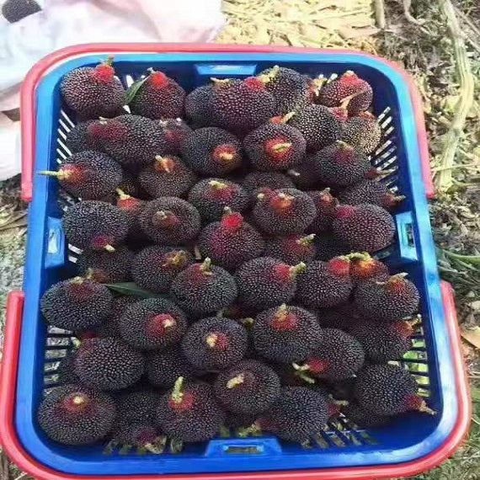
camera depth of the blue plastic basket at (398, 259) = 53.5 centimetres
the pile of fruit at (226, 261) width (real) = 18.5 centimetres
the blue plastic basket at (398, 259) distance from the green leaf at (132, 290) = 14.7 centimetres
